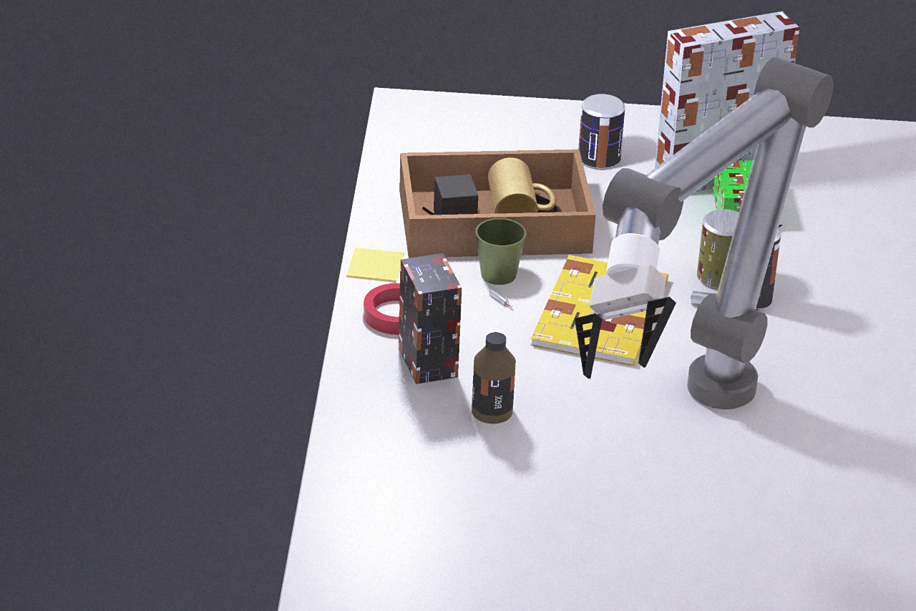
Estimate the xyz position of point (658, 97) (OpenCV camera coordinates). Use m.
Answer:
(0.488, -0.505, 5.903)

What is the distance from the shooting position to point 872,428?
3.594 metres

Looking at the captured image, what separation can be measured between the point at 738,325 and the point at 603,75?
8.229 feet

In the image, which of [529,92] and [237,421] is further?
[529,92]

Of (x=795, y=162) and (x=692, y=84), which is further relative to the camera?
(x=692, y=84)

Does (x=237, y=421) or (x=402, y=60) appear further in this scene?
(x=402, y=60)

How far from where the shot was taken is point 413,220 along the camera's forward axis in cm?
387.4

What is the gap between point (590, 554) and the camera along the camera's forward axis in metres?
3.344

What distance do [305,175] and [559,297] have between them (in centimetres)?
184.0

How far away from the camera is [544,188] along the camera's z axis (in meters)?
4.029

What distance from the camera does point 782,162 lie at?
3474 millimetres

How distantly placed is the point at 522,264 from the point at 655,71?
218.8 centimetres

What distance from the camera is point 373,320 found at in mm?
3747

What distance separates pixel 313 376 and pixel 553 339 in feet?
4.262

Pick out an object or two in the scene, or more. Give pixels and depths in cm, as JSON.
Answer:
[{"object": "mug", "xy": [515, 188], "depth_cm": 395.2}, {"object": "box", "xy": [429, 318], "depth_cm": 357.8}]

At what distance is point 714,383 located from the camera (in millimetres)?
3612

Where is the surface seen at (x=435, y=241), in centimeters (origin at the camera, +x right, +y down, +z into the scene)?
(-3.6, -10.3, 390.2)

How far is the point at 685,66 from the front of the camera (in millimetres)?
3947
